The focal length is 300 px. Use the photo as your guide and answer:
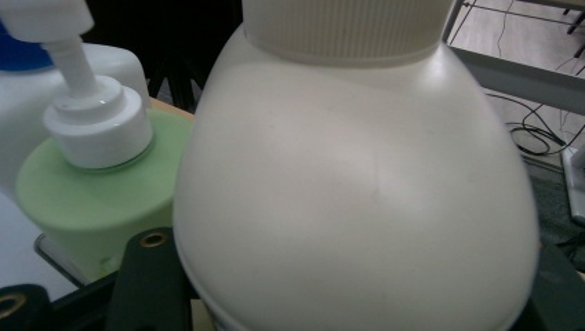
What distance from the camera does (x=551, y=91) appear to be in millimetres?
1299

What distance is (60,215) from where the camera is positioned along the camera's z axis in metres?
0.111

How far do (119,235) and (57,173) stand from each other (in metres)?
0.040

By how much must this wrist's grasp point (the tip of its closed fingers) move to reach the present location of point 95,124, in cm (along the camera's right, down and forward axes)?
(-8.4, -2.2, 0.2)

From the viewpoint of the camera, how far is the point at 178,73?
1236 millimetres

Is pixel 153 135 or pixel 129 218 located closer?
pixel 129 218

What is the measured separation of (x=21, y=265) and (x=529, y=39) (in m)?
2.897

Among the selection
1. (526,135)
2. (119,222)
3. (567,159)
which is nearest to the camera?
(119,222)

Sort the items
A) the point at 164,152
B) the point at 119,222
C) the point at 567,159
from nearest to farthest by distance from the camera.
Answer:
the point at 119,222 < the point at 164,152 < the point at 567,159

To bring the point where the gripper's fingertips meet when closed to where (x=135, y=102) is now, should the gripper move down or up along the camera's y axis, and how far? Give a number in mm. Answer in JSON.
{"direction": "up", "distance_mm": 33}

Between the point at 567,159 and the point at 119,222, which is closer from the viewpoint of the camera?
the point at 119,222

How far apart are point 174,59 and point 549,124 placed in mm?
1890

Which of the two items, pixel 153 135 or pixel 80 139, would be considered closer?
pixel 80 139

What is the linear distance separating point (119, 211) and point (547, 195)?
1.595 m

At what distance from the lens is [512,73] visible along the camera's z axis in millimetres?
1305

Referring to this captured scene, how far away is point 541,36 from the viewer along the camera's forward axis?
87.32 inches

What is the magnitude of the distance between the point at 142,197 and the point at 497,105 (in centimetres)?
200.8

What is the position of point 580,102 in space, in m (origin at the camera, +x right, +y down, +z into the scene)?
(1.239, -0.268, 1.283)

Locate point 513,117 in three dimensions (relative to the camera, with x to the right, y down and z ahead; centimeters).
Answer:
(119.6, -25.4, 160.3)

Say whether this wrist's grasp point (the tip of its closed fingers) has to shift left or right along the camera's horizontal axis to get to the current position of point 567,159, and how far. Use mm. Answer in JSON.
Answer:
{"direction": "right", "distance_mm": 1272}

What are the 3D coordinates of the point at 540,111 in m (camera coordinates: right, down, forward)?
(1.389, -0.303, 1.665)

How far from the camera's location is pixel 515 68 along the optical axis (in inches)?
50.76

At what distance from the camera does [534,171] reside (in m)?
1.326

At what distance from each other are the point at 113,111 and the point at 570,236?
4.956ft

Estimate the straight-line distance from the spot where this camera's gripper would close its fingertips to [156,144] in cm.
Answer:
7.8

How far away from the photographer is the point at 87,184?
4.74 inches

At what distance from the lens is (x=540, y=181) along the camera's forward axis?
4.226 feet
